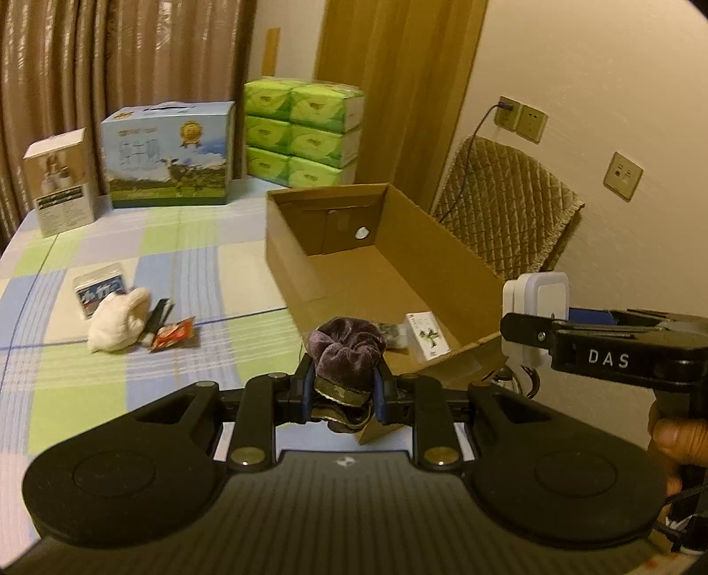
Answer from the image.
What does the dark purple velvet scrunchie at (345, 348) measure across? A rough figure will do. Say it as you would aloud.
Three centimetres.

Give the 3D distance separating the dark purple velvet scrunchie at (345, 348) and the red snack packet at (171, 334). A rough figure will do. Say it as you would aloud.
Thirty-two centimetres.

Who is nearer to the camera, the dark purple velvet scrunchie at (345, 348) or the red snack packet at (171, 334)?
The dark purple velvet scrunchie.

Tell me the distance from the viewpoint to the milk carton case at (168, 154). A rough figure will do. Say it as you would aloud.
Fifty-six centimetres.

